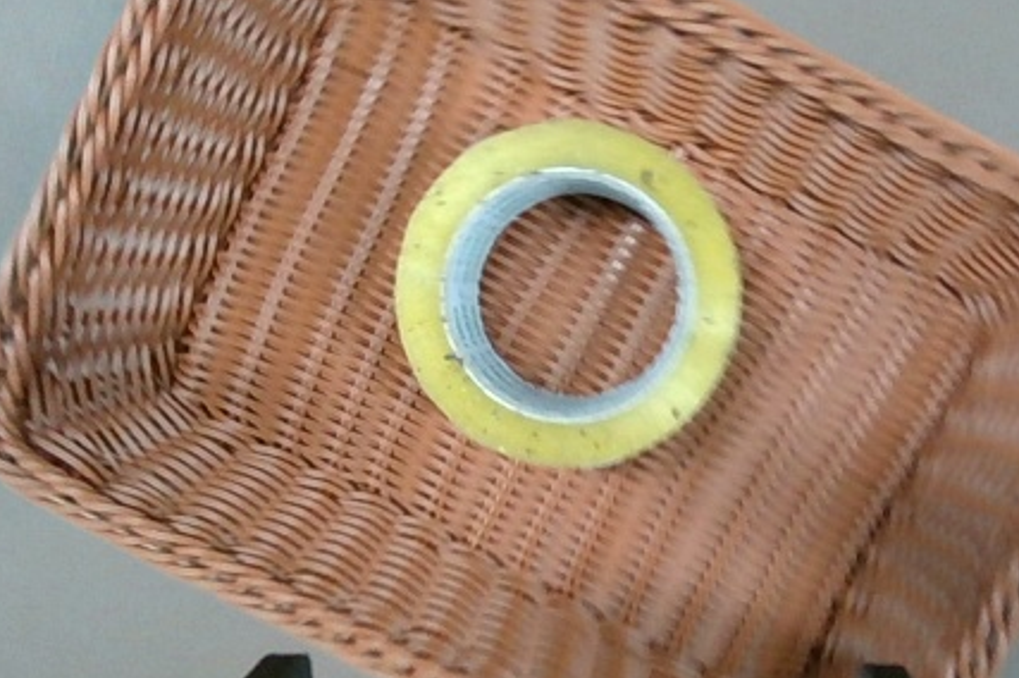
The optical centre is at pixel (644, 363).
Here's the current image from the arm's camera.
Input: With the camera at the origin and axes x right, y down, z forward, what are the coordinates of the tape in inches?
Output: (-2.7, -0.9, 11.7)
